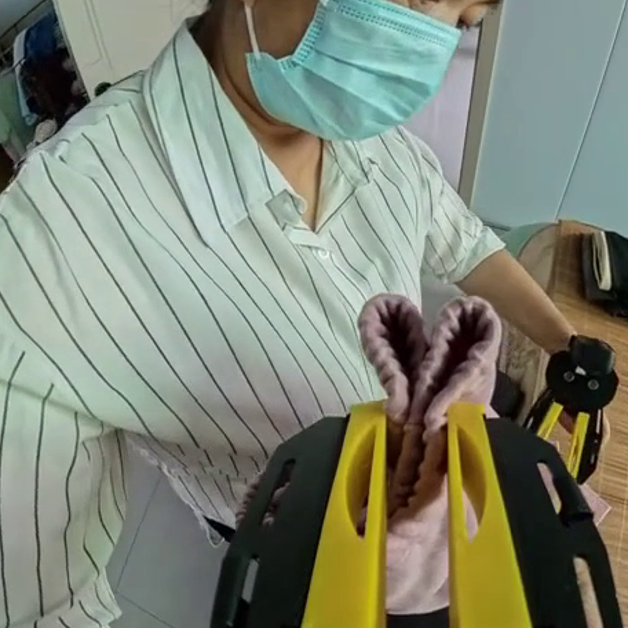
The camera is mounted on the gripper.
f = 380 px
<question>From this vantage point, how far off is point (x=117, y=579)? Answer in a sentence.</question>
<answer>Looking through the camera, point (x=117, y=579) is about 128 cm away.</answer>
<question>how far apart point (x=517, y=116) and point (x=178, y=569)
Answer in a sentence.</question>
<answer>The Euclidean distance from point (x=517, y=116) to point (x=178, y=569) measures 228 cm.</answer>
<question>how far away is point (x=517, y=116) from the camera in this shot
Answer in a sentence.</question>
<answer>By my estimate, point (x=517, y=116) is 141 cm from the camera.</answer>
